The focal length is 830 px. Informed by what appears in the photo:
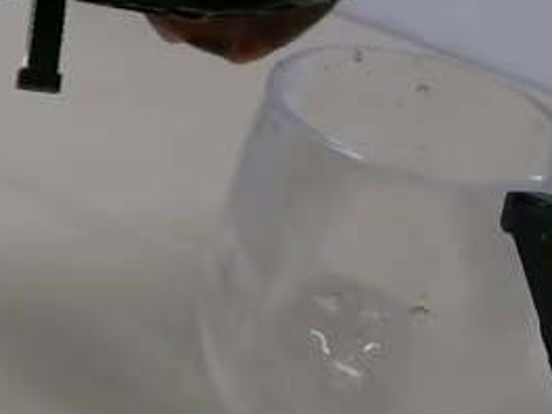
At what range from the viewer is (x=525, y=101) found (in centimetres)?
19.1

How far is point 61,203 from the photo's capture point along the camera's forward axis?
0.403 m

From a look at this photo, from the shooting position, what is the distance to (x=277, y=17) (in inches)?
8.70

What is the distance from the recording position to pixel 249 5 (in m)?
0.210

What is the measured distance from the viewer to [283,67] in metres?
0.179

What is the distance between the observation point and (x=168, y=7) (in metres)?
0.209

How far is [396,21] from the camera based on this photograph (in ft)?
2.208

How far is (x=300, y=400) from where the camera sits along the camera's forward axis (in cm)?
18.4

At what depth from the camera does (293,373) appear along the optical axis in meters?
0.183
